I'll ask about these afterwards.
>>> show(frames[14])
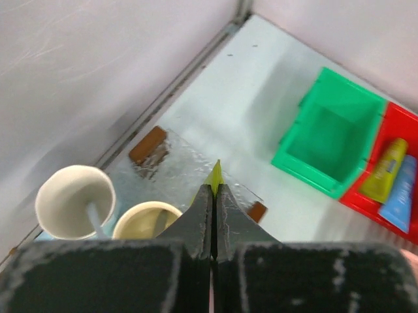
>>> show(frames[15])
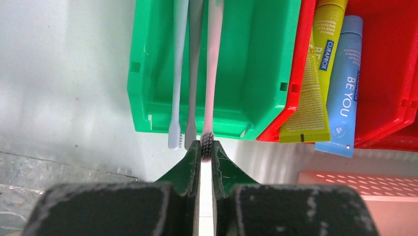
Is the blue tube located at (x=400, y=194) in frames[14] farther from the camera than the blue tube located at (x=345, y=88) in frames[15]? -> Yes
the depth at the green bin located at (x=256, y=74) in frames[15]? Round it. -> ~21 cm
